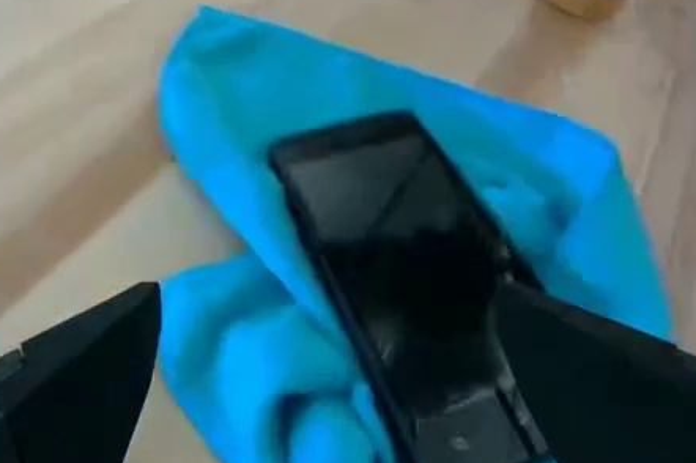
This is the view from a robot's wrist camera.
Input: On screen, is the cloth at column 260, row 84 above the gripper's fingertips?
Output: Yes.
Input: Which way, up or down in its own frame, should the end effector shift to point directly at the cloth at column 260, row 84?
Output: Up.
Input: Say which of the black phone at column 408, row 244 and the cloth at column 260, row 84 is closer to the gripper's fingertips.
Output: The black phone.
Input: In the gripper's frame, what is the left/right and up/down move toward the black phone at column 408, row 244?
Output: Right: 0.037 m; down: 0.022 m.
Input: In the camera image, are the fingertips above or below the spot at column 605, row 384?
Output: Above.
